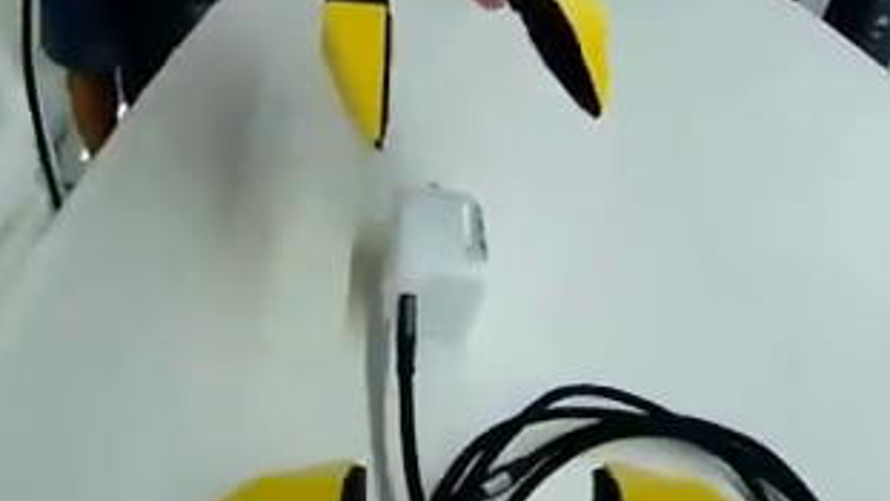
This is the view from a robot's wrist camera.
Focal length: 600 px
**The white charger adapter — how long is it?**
2 inches

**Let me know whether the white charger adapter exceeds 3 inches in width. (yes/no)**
no

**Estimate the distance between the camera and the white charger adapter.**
9 inches

